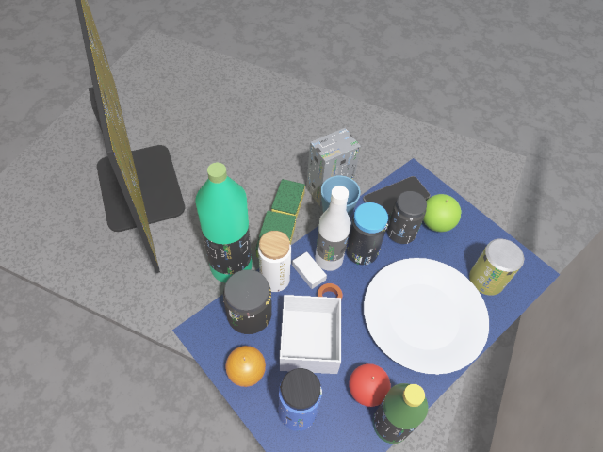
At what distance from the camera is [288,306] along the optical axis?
1.01 metres

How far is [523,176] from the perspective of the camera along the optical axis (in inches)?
86.04

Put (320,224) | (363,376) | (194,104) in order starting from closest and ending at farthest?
(363,376) < (320,224) < (194,104)

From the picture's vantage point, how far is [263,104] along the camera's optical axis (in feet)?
4.44

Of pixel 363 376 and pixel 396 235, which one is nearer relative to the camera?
pixel 363 376

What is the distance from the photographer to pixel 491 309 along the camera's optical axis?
1045 mm

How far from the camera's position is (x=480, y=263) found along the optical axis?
3.336ft

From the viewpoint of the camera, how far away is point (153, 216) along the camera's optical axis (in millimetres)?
1129

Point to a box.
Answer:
[309, 270]

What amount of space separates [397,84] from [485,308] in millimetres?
1691

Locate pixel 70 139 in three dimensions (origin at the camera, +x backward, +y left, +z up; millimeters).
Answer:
(-1256, 567, 211)

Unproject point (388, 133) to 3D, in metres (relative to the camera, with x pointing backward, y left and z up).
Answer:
(-1.311, -0.223, 0.237)

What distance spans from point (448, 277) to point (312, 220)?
0.32 m

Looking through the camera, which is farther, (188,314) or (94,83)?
(188,314)

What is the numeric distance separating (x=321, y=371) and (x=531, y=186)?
5.197 feet

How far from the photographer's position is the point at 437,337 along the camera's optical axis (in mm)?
1002

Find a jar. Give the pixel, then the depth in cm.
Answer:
(299,398), 78.5 cm

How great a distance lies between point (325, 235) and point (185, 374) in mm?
927

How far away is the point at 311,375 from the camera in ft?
2.65
